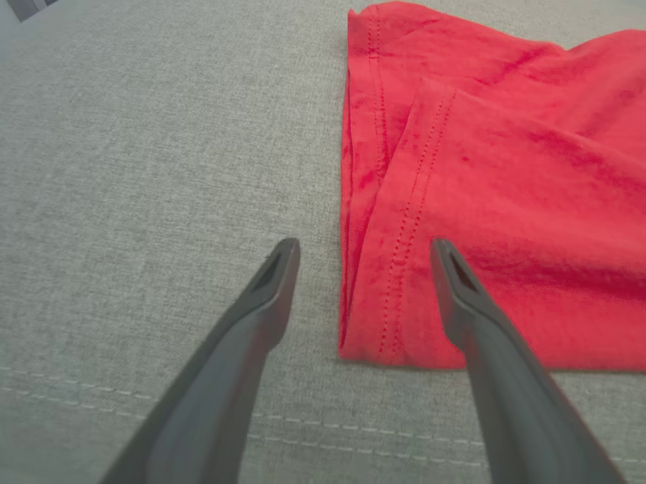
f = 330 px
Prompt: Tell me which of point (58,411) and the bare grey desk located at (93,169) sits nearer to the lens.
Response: Point (58,411).

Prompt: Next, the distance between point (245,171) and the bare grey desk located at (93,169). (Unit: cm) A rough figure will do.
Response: 6 cm.

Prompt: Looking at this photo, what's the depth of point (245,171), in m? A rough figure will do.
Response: 0.15 m.

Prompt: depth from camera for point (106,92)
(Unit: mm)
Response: 170 mm.

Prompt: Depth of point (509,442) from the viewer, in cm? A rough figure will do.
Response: 6 cm.

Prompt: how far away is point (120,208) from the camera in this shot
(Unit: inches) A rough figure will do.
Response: 5 in.

